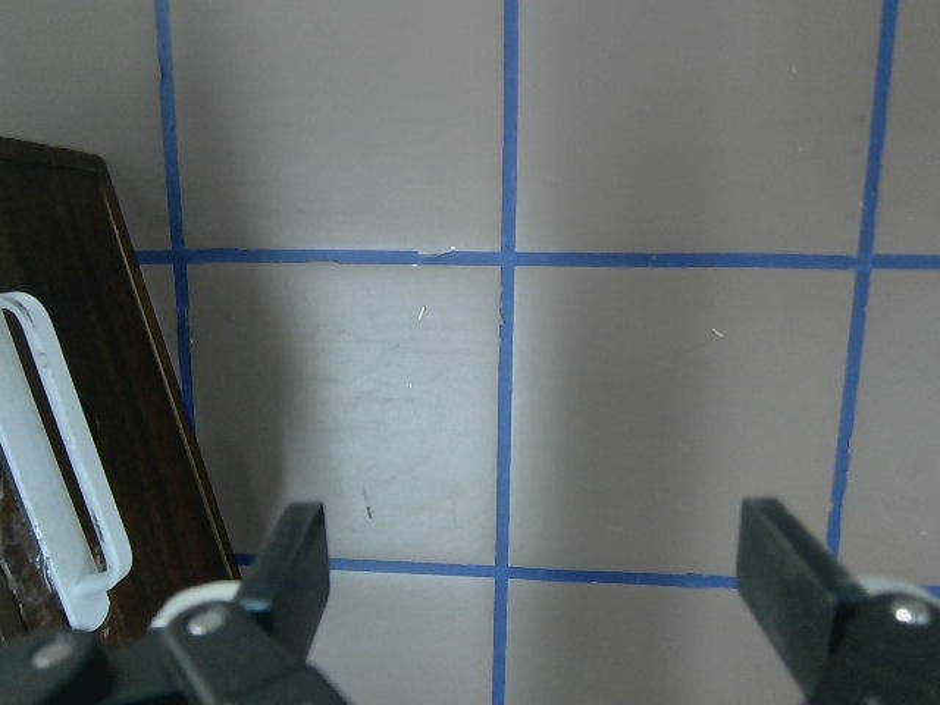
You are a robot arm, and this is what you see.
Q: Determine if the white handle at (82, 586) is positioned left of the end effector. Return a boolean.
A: true
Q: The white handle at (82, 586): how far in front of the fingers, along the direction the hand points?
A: approximately 15.9 cm
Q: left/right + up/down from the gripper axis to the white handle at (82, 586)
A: 21.5 cm to the left; 11.6 cm down
